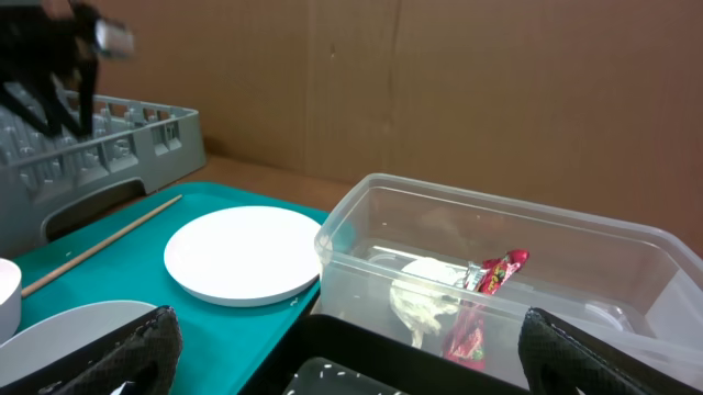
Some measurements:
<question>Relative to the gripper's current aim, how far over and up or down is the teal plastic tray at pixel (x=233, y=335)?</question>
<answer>left by 10.4 cm and down by 17.4 cm</answer>
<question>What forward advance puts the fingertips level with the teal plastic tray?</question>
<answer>approx. 16.5 cm</answer>
